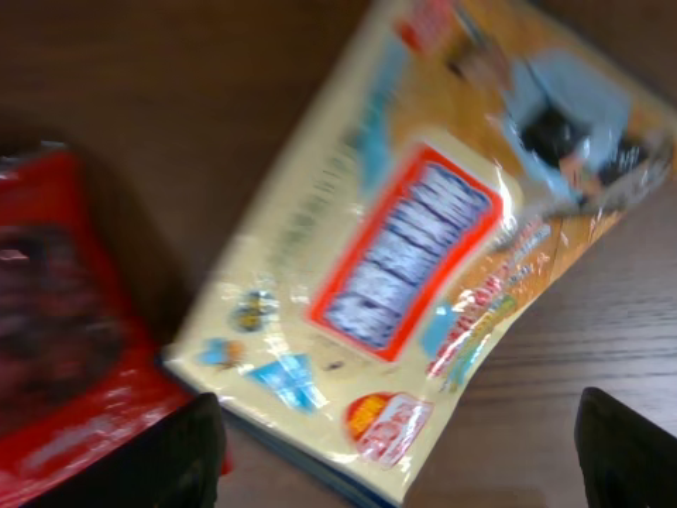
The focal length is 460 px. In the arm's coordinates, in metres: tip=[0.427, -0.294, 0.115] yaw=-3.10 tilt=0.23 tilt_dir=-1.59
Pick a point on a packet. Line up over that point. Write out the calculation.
Packet: pixel (481, 143)
Going straight down, the gripper lands at: (397, 289)
Gap right in the picture ≈ 0.030 m
Gap up in the picture ≈ 0.057 m
Picture right, in the arm's axes = (cos(yaw), sin(yaw)) = (cos(-3.10), sin(-3.10)) = (-0.999, -0.042)
Picture up, in the arm's axes = (-sin(yaw), cos(yaw)) = (0.042, -0.999)
Move = gap right * picture right + gap up * picture up = 0.030 * (-0.999, -0.042) + 0.057 * (0.042, -0.999) = (-0.028, -0.058) m
New position = tip + move = (0.427, -0.294) + (-0.028, -0.058) = (0.399, -0.352) m
Length of the move = sqrt((-0.028)^2 + (-0.058)^2) = 0.064 m
Lined up before moving (within 0.02 m)? 0.064 >= 0.02, so no
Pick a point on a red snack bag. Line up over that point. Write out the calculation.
Red snack bag: pixel (61, 390)
Going straight down, the gripper lands at: (397, 289)
Gap right in the picture ≈ -0.140 m
Gap up in the picture ≈ -0.044 m
Picture right, in the arm's axes = (cos(yaw), sin(yaw)) = (cos(-3.10), sin(-3.10)) = (-0.999, -0.042)
Picture up, in the arm's axes = (-sin(yaw), cos(yaw)) = (0.042, -0.999)
Move = gap right * picture right + gap up * picture up = -0.140 * (-0.999, -0.042) + (-0.044) * (0.042, -0.999) = (0.138, 0.050) m
New position = tip + move = (0.427, -0.294) + (0.138, 0.050) = (0.565, -0.244) m
Length of the move = sqrt(0.138^2 + 0.050^2) = 0.147 m
Lined up before moving (within 0.02 m)? 0.147 >= 0.02, so no
